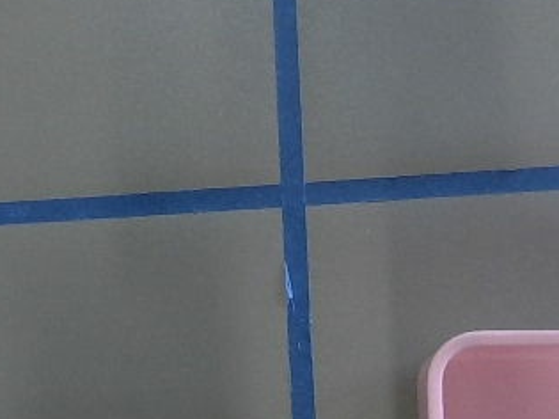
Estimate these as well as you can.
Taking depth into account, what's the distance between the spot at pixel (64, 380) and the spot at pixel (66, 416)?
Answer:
0.015 metres
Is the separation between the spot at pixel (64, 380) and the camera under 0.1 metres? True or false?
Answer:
false
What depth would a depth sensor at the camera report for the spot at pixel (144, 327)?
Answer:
0.349 metres
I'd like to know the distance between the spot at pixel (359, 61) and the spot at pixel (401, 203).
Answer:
0.064 metres
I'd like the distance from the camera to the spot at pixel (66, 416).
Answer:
0.345 metres
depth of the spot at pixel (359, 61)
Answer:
0.360 metres
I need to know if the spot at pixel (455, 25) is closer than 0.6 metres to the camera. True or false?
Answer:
true
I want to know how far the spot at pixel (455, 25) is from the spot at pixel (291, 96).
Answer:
0.075 metres
